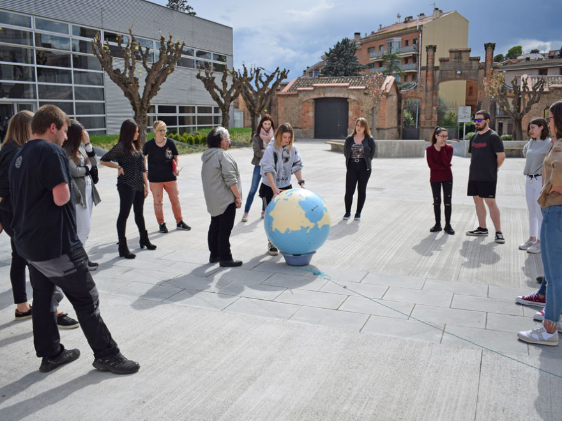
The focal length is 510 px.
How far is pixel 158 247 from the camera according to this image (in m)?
7.44

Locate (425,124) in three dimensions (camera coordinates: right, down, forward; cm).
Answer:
(1261, -754, 4408)

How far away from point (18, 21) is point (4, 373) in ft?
79.5

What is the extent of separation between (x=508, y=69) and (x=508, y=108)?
147ft

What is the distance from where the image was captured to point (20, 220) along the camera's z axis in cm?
354

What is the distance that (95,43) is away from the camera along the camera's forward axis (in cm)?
2232

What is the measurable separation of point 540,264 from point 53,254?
224 inches

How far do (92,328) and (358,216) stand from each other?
6165 millimetres

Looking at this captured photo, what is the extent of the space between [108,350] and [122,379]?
24 centimetres

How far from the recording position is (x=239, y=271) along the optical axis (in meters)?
6.19

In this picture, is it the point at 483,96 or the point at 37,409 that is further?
the point at 483,96

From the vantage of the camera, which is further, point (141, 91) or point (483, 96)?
point (483, 96)

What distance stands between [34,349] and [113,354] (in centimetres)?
85

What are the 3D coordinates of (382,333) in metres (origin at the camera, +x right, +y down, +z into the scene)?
(0.86, 1.05, 4.32)

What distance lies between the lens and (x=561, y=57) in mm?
73997

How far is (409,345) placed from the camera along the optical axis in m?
4.07

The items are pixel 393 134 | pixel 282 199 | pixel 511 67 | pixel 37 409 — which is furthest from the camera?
pixel 511 67

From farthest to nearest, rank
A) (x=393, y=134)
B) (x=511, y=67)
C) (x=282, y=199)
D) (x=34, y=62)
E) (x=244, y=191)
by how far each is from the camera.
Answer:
1. (x=511, y=67)
2. (x=393, y=134)
3. (x=34, y=62)
4. (x=244, y=191)
5. (x=282, y=199)

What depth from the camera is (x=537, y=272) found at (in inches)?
241

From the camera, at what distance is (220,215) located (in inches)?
251

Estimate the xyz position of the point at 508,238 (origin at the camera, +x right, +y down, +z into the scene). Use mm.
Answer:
(3521, 441, 7823)

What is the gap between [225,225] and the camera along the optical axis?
635 cm

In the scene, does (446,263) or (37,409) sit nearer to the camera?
(37,409)
